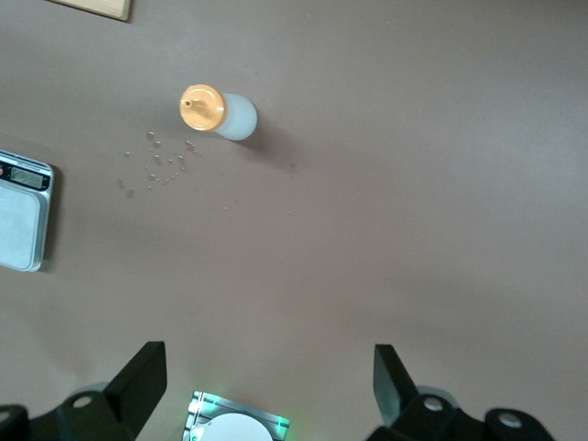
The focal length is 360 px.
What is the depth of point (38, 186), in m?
0.609
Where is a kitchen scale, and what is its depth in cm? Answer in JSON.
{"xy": [25, 178], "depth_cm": 60.8}
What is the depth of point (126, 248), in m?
0.641
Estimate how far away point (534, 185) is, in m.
0.556
